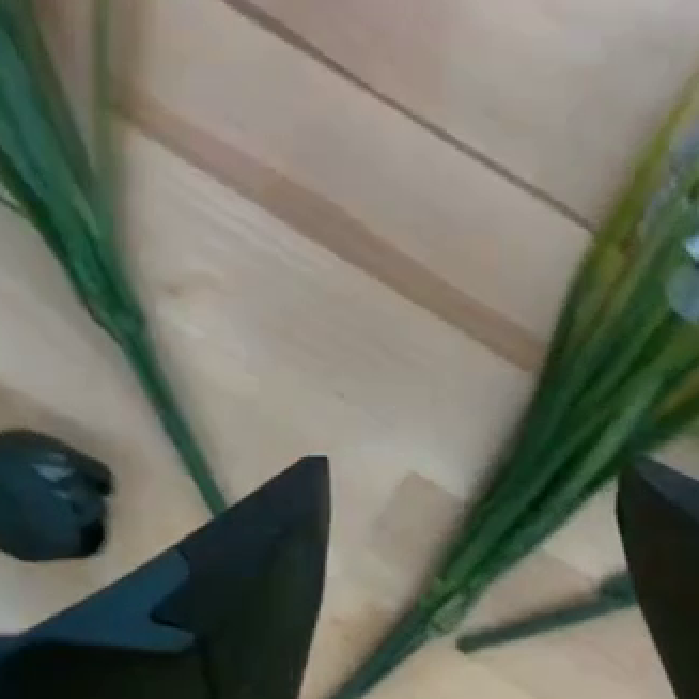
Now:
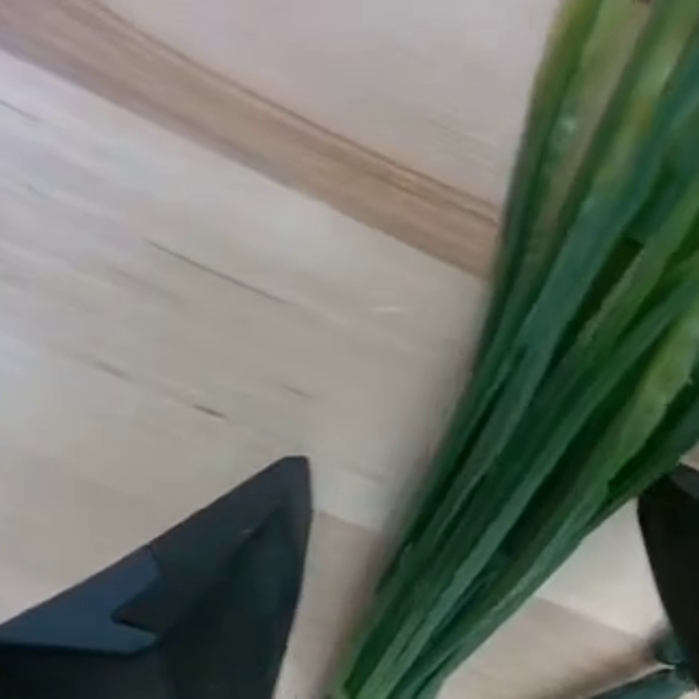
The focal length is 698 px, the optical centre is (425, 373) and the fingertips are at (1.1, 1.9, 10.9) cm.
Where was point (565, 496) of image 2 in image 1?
[565, 482]
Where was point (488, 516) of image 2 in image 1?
[523, 490]
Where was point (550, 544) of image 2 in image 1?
[548, 510]
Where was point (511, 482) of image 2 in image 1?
[536, 473]
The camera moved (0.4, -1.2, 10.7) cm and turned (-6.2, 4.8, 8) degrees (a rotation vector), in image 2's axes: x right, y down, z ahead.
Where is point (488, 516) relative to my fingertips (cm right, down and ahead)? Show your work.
Match in image 1: (523, 490)
Lens distortion: small
Corrected for the turn = (523, 490) rotated by (6.2, -4.8, -8) degrees = (473, 403)
Shift in y = 403 - 516 = -113 px
Pixels from centre = 403 - 373 = 30 px
Depth = (focal length · move down - pixels from centre · move ahead) / shift = (698 · (-1.2) - 30 · 10.7) / (-113) = (-837.6 - 321) / (-113) = -1158.6 / (-113) = 10.3 cm
Right of the camera = (x - centre x) · depth / focal length = (488 - 425) · 10.3 / 698 = 0.9 cm
Down from the camera = (y - centre y) · depth / focal length = (516 - 373) · 10.3 / 698 = 2.1 cm
Offset = (right, down, depth) - fingertips = (0.9, 2.1, 10.3) - (1.1, 1.9, 10.9) = (-0.2, 0.2, -0.6) cm
Would the fingertips close on that exact spot? yes
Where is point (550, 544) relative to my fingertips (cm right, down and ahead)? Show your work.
Match in image 1: (548, 510)
Lens distortion: small
Corrected for the turn = (548, 510) rotated by (6.2, -4.8, -8) degrees = (499, 418)
Shift in y = 418 - 544 = -126 px
Pixels from centre = 418 - 373 = 45 px
Depth = (focal length · move down - pixels from centre · move ahead) / shift = (698 · (-1.2) - 45 · 10.7) / (-126) = (-837.6 - 481.5) / (-126) = -1319.1 / (-126) = 10.5 cm
Right of the camera = (x - centre x) · depth / focal length = (550 - 425) · 10.5 / 698 = 1.9 cm
Down from the camera = (y - centre y) · depth / focal length = (544 - 373) · 10.5 / 698 = 2.6 cm
Offset = (right, down, depth) - fingertips = (1.9, 2.6, 10.5) - (1.1, 1.9, 10.9) = (0.8, 0.7, -0.4) cm
Would the fingertips close on that exact spot? yes
